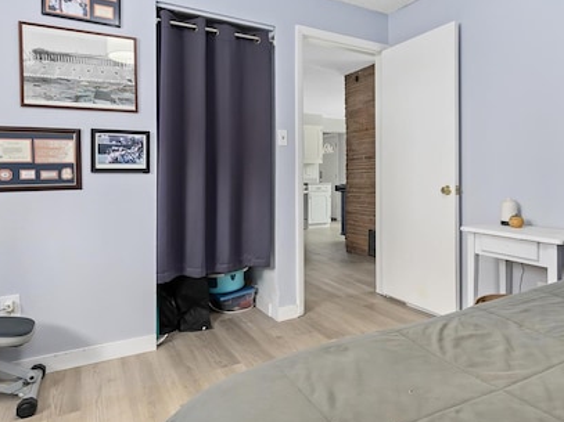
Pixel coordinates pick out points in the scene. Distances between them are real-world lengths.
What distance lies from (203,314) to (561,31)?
295cm

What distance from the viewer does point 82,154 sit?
251 cm

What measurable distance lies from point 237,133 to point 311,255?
9.50 ft

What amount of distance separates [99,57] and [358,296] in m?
2.66

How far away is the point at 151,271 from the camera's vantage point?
2.74m

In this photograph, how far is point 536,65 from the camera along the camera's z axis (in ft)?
7.28

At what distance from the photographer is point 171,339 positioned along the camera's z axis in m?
2.91

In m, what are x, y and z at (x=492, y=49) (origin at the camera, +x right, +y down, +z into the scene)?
(1.42, -1.10, 2.50)

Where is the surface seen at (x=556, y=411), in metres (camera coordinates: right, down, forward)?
(0.48, 0.35, 0.68)

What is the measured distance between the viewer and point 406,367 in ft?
2.87

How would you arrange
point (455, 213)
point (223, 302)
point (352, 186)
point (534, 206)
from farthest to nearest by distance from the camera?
1. point (352, 186)
2. point (223, 302)
3. point (455, 213)
4. point (534, 206)

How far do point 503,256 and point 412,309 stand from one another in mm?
1135

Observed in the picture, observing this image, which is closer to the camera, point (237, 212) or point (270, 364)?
point (270, 364)

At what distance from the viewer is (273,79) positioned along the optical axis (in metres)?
3.03

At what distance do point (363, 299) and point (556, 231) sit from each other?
1.79m

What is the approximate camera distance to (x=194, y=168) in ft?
9.32

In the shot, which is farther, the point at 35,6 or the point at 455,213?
the point at 455,213

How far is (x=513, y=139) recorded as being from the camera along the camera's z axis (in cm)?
240

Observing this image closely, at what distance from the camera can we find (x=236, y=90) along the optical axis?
118 inches

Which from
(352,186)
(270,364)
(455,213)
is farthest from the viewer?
(352,186)

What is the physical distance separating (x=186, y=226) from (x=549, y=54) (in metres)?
2.55

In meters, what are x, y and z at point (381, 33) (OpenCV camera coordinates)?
(0.89, -1.58, 3.41)

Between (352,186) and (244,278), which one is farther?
(352,186)
